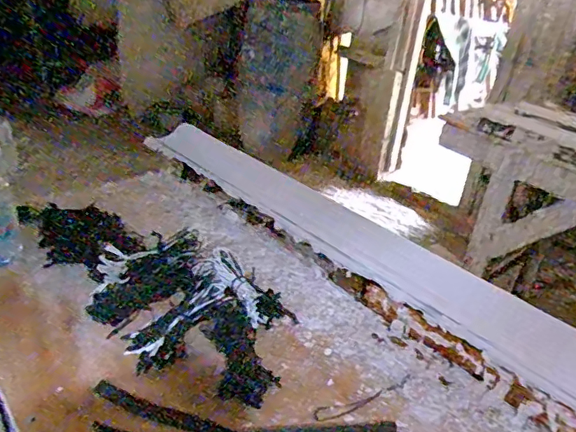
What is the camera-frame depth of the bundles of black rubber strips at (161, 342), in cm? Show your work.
Edges: (20, 222), (282, 305)
Actual span parallel to the image plane ≈ 34.9 cm
Span in the image = sqrt((282 - 20)^2 + (305 - 222)^2) = 275 px
Focal length ≈ 490 px
Depth = focal length * actual span / span in the image = 490 * 34.9 / 275 = 62.2 cm
